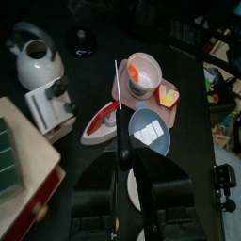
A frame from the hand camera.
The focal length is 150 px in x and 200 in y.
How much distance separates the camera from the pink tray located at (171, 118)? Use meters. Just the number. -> 0.474
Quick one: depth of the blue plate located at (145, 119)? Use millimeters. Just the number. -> 430
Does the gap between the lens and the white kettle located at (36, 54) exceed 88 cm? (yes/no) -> No.
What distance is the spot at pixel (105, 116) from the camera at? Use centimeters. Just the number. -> 36.6
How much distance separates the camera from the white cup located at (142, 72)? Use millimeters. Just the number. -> 492
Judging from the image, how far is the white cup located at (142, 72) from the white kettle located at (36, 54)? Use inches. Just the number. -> 12.6
